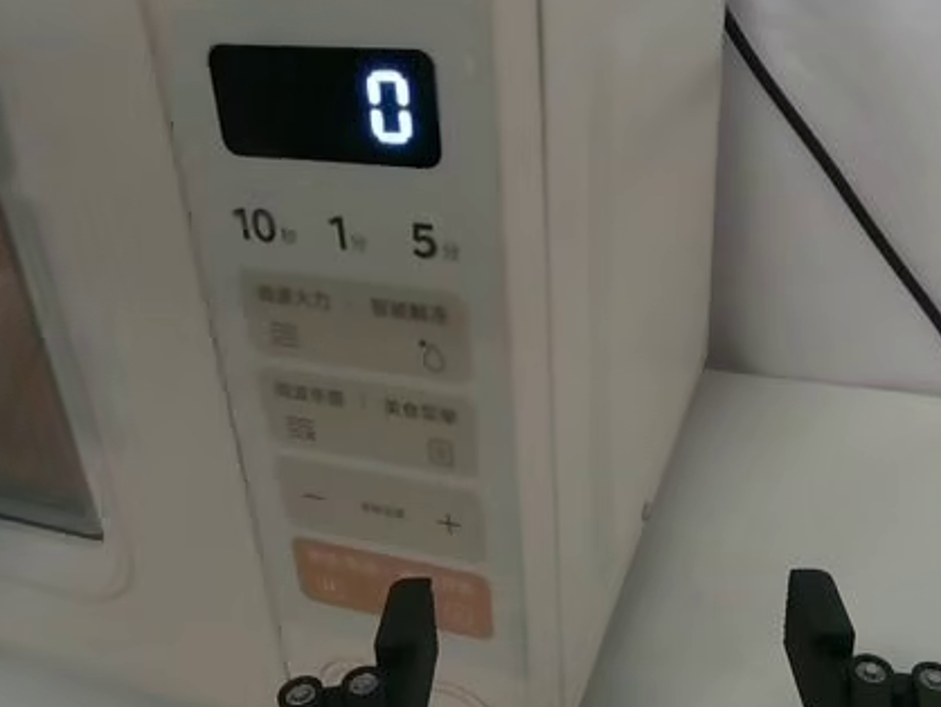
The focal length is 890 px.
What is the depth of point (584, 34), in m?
0.207
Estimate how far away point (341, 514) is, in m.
0.232
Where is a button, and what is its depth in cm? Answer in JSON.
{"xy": [386, 509], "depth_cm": 22.6}
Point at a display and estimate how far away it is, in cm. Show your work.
Location: (332, 104)
Edge pixels: (322, 161), (327, 48)
Size in the image = √((327 - 322)² + (161 - 48)²) = 113 px
Real size ≈ 2.3 cm
Depth = focal length × real size / size in the image = 890 × 2.3 / 113 = 18.1 cm
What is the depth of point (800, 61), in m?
0.433
